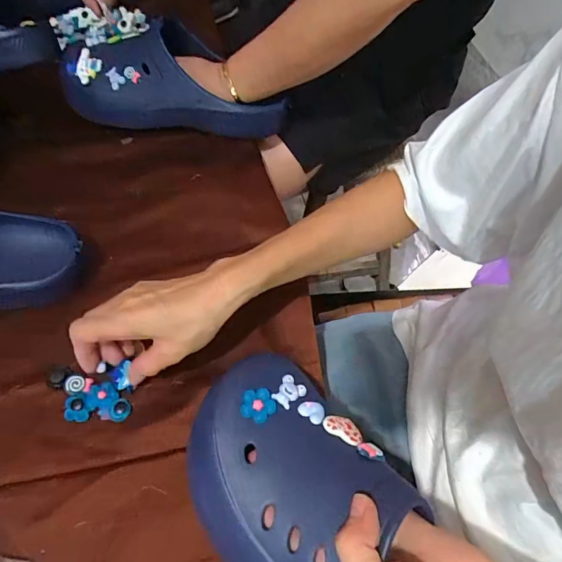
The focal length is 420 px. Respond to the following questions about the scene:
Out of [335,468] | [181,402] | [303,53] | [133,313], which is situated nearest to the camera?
[335,468]

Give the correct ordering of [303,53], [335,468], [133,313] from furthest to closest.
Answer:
[303,53], [133,313], [335,468]

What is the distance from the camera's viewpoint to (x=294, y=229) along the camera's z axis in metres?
0.351

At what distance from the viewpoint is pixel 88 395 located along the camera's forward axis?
362 mm

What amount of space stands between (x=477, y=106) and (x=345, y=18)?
0.626 ft

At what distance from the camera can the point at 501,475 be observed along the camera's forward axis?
0.337 metres

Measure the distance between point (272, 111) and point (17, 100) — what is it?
35.9cm

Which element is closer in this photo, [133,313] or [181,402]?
[133,313]

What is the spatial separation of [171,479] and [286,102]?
17.68 inches

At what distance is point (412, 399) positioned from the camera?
43.9 cm

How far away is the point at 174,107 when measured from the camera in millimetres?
528

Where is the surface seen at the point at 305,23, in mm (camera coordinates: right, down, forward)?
(26, -277, 447)

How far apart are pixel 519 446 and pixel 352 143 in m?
0.451

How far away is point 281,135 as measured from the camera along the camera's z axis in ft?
1.901

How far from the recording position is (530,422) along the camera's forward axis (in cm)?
30.5

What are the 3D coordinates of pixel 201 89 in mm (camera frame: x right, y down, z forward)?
(-99, -239, 518)

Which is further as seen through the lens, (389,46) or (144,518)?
(389,46)

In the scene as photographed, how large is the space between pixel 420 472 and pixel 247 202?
0.331 m

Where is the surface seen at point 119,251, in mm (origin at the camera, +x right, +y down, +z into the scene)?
(-176, -32, 451)

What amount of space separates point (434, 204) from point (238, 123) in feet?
0.976

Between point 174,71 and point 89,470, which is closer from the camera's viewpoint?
point 89,470

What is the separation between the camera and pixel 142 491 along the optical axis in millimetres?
328

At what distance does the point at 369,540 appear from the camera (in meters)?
0.215
